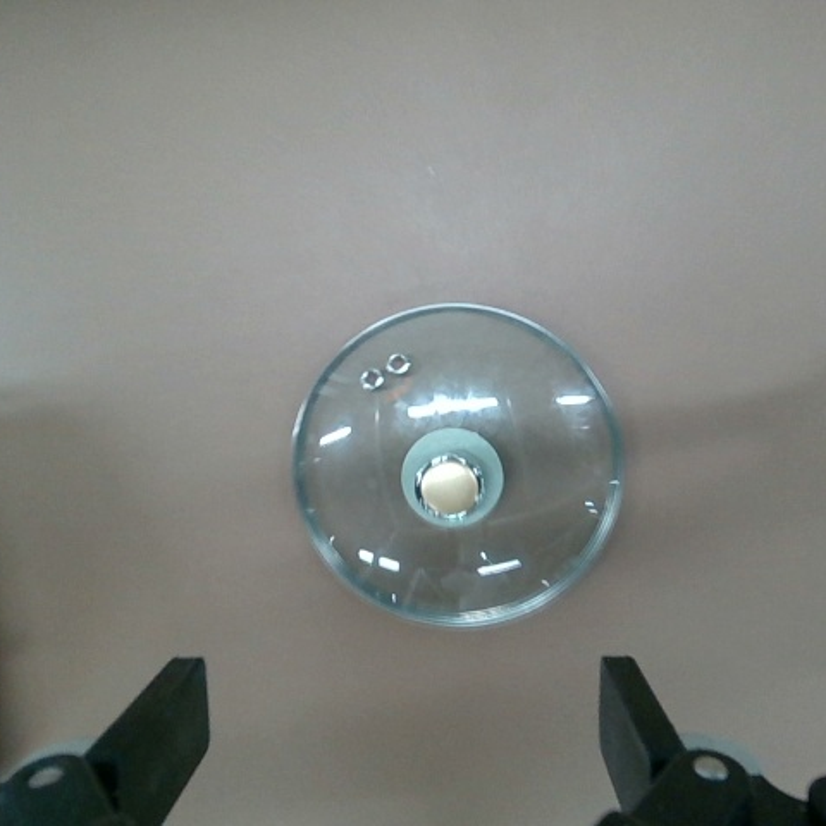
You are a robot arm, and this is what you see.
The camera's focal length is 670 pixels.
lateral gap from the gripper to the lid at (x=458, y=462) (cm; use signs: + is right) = 1.7
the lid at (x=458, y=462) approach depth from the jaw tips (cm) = 28.6
